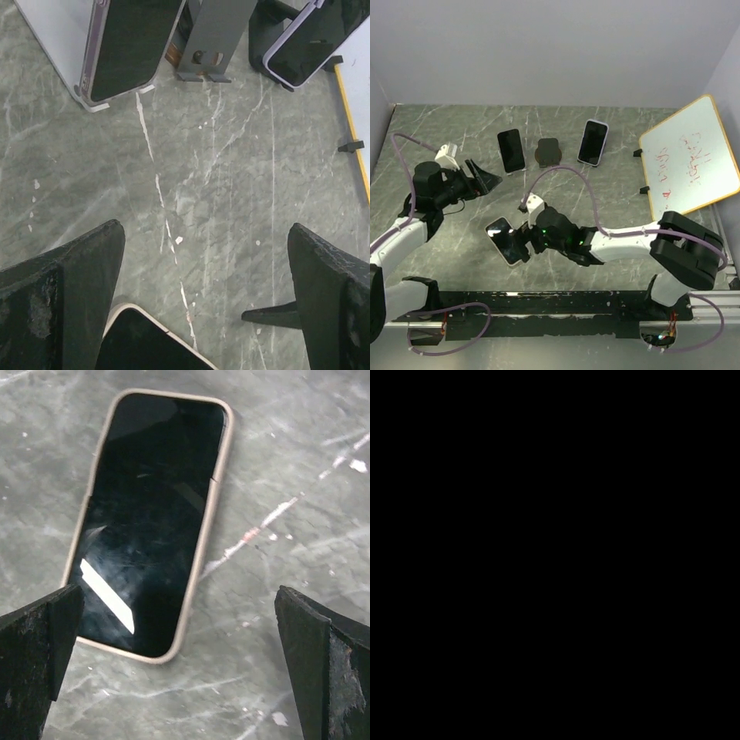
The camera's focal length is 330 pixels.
[request] Tell me how far the end effector's fingertips are from the phone stand at <212, 39>. Answer in centimetres. No need to be exact.
[reply] My estimate: 24 cm.
